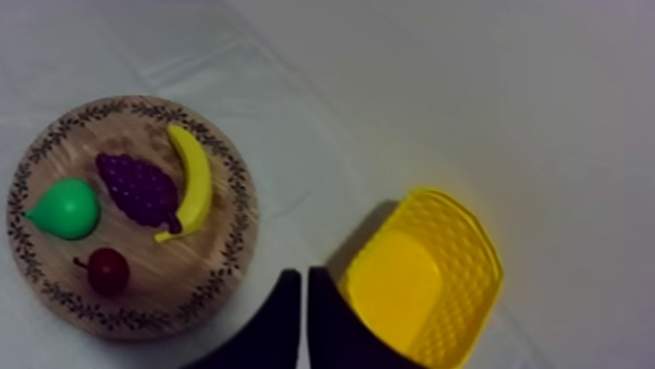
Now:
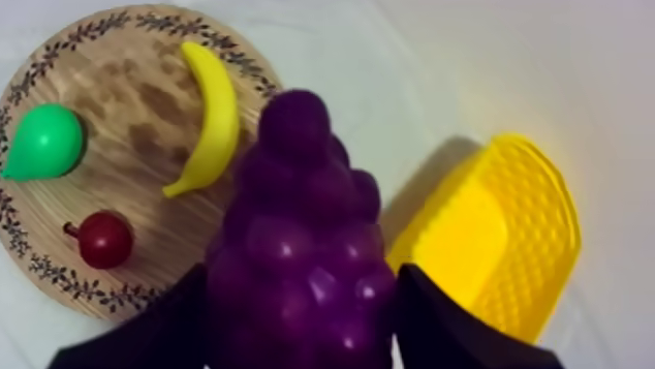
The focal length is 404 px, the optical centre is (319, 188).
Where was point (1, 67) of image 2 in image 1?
[23, 133]
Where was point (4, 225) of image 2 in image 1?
[22, 255]
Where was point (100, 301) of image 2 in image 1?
[100, 321]
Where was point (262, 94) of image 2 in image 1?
[229, 168]
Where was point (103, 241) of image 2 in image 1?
[108, 269]
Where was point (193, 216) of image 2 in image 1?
[176, 259]
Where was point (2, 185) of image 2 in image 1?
[22, 224]
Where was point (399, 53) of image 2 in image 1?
[338, 136]
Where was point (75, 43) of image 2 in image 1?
[84, 121]
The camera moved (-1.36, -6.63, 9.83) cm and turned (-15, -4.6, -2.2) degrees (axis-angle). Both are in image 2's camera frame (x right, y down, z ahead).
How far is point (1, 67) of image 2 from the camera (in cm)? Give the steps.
Same point in image 1: (23, 133)
Lens distortion: too large to triangulate
Depth by eye ~ 30.1 cm
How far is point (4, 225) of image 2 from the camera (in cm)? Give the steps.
Same point in image 1: (22, 255)
Lens distortion: too large to triangulate
Depth by eye ~ 27.8 cm
